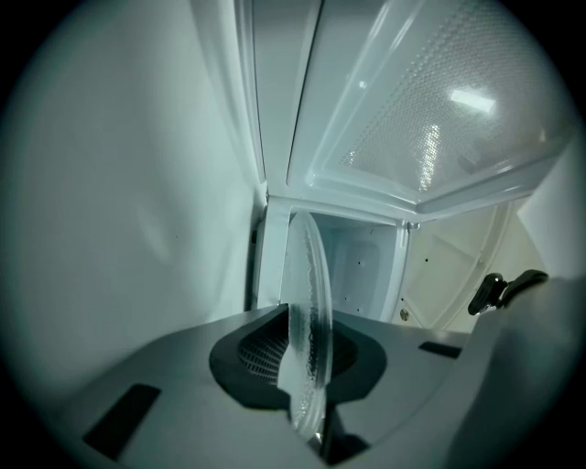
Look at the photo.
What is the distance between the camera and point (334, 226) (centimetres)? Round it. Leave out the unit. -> 40
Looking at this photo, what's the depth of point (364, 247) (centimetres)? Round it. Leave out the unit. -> 29
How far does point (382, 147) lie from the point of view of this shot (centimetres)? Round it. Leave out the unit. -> 8
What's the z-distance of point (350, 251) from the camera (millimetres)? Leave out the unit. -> 364
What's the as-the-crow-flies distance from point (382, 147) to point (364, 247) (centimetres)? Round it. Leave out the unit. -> 25
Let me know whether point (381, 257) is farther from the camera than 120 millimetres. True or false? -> True
